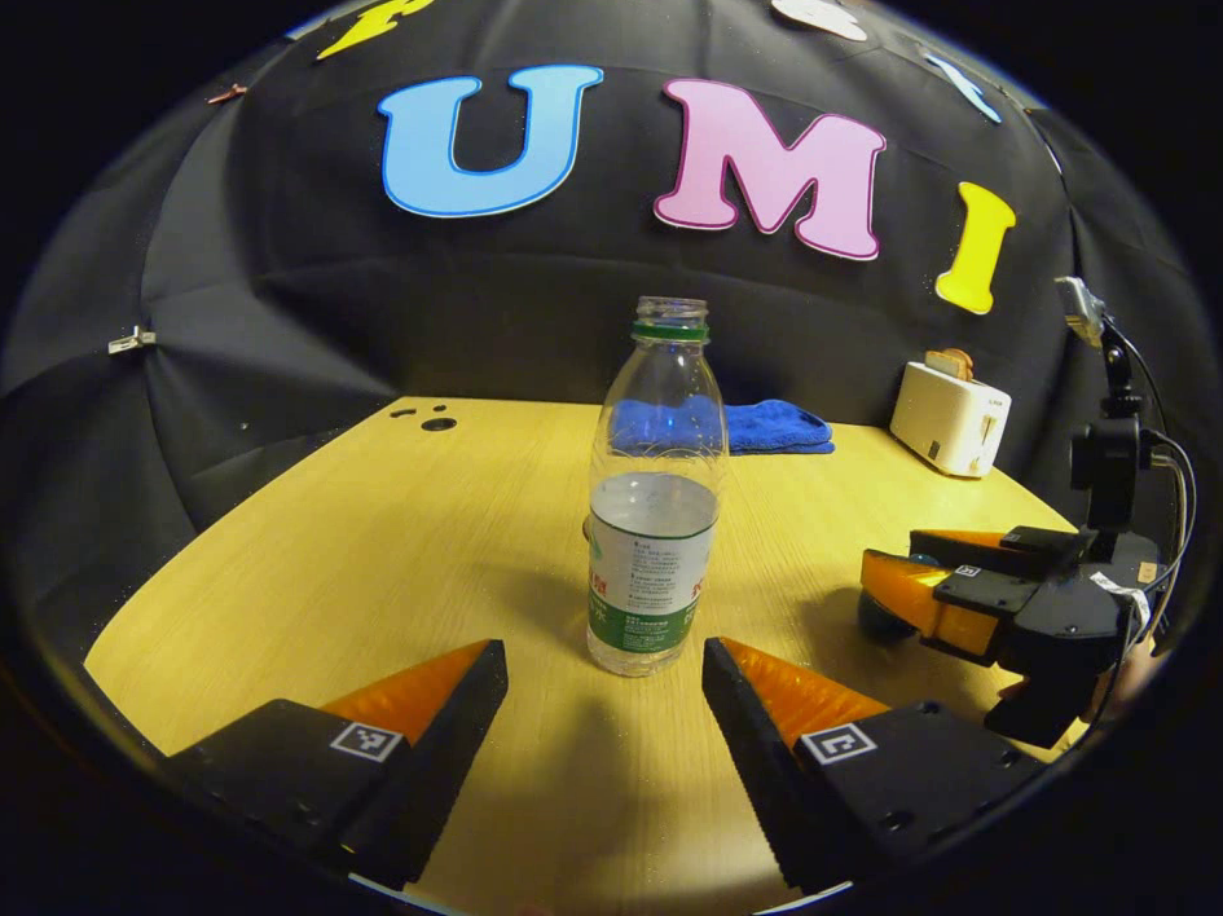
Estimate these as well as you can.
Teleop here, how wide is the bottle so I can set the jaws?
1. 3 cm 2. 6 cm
2
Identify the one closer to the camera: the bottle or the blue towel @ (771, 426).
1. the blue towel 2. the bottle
2
